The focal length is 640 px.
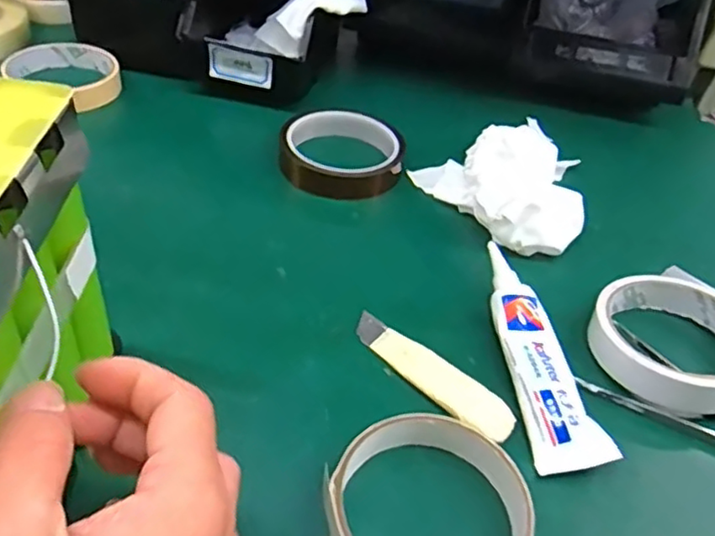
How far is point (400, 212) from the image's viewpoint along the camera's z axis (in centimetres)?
44.4

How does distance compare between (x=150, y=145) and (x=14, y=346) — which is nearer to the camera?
(x=14, y=346)

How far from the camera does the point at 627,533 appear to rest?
0.934 feet

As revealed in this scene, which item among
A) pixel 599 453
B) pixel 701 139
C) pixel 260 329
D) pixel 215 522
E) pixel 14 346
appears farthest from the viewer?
pixel 701 139

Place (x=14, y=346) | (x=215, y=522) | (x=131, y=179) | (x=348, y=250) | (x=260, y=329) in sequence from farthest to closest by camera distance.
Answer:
(x=131, y=179) → (x=348, y=250) → (x=260, y=329) → (x=14, y=346) → (x=215, y=522)

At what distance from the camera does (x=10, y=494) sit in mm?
166

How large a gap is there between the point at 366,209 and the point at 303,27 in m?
0.173

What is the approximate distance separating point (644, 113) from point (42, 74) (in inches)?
20.83

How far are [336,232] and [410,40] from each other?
0.295 meters

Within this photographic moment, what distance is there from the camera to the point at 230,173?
1.590 ft

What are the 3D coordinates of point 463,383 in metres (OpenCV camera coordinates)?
(0.055, 0.060, 0.331)

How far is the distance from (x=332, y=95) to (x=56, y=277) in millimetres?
376

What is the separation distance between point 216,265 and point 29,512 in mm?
234

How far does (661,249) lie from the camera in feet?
1.449

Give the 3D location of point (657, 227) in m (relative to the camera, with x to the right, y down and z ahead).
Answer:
(0.217, -0.029, 0.462)

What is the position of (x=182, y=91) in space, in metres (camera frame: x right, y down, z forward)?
(-0.150, -0.152, 0.548)

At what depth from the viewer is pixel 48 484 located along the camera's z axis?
6.85 inches

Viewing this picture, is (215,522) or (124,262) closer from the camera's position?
(215,522)

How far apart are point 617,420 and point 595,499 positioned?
1.94 inches

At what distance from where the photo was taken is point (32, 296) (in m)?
0.224

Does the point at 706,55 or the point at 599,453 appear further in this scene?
the point at 706,55

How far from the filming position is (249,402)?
1.024ft

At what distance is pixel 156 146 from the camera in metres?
0.510
